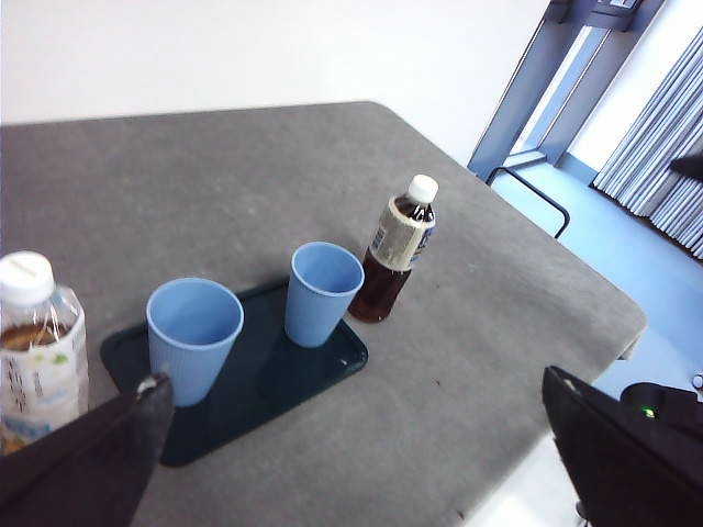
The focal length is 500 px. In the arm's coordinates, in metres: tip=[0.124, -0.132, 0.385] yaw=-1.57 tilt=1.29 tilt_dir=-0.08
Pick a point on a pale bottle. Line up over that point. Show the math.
Pale bottle: at (38, 350)
Going straight down, the gripper lands: below the picture
Offset right in the picture ~ -0.159 m
Offset up in the picture ~ 0.139 m
Picture right, in the arm's axes = (cos(yaw), sin(yaw)) = (cos(-1.57), sin(-1.57)) = (0.001, -1.000)
Picture up, in the arm's axes = (-sin(yaw), cos(yaw)) = (1.000, 0.001)
Move = offset right * picture right + offset up * picture up = -0.159 * (0.001, -1.000) + 0.139 * (1.000, 0.001) = (0.139, 0.159) m
New position = tip + move = (0.124, -0.132) + (0.139, 0.159) = (0.263, 0.027) m
Length of the move = sqrt(0.139**2 + 0.159**2) = 0.211 m
Already lined up (within 0.02 m)? 0.211 >= 0.02, so no
